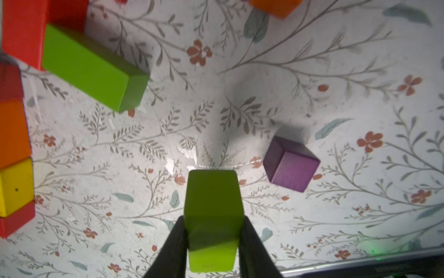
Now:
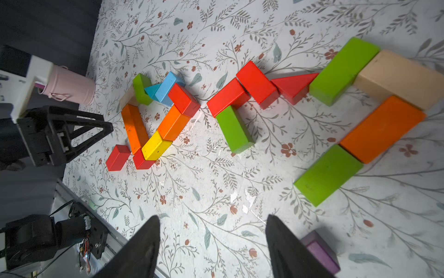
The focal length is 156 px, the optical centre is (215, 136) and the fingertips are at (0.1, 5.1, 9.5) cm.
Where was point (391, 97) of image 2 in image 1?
out of view
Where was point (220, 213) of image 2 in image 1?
[167, 194]
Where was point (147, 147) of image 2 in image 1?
out of view
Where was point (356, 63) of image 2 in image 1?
out of view
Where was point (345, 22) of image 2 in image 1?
out of view
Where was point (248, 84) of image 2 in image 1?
out of view
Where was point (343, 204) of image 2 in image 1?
[292, 83]
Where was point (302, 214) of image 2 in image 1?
[255, 129]
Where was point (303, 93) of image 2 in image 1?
out of view
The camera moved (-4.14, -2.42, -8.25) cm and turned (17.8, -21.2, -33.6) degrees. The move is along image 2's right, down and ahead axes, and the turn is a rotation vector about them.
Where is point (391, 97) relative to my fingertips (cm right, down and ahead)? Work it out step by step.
In image 1: out of view, so can't triangulate
Depth by eye ~ 14.7 cm
Right of the camera ~ 16.8 cm
Down from the camera ~ -3.4 cm
From the fingertips = (right, down, depth) - fingertips = (16.8, -3.4, 14.7) - (0.1, 5.1, 9.5) = (16.7, -8.5, 5.2) cm
Would the fingertips close on that exact spot? no
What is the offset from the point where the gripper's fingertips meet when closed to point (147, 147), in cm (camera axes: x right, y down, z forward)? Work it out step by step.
In image 1: out of view, so can't triangulate
Depth by eye ~ 31.5 cm
Right of the camera = (x - centre x) * depth / focal length = (147 - 215) * 31.5 / 156 = -13.7 cm
Down from the camera = (y - centre y) * depth / focal length = (147 - 136) * 31.5 / 156 = 2.2 cm
From the fingertips = (right, down, depth) - fingertips = (-13.7, 2.2, 31.5) - (0.1, 5.1, 9.5) = (-13.8, -2.9, 22.0) cm
Would the fingertips close on that exact spot? no
